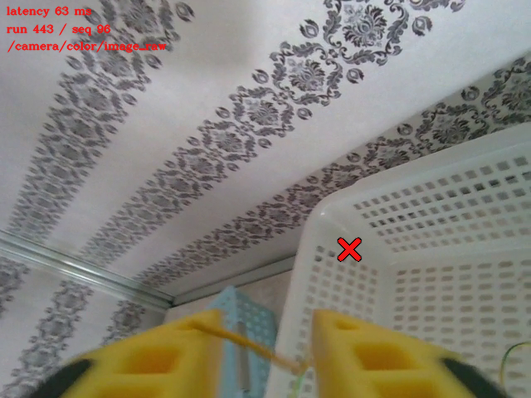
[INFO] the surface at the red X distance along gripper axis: 21 centimeters.
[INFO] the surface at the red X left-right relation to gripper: Right.
